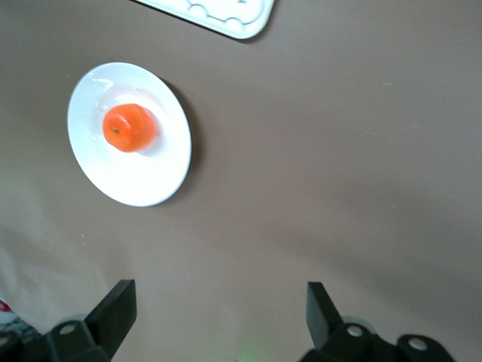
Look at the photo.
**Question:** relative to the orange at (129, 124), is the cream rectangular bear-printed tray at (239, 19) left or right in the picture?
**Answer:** right

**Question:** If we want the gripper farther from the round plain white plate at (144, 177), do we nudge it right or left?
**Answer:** right

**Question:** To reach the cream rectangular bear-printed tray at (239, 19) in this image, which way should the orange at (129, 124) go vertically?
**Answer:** up

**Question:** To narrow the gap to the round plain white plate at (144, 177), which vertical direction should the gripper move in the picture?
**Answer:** up

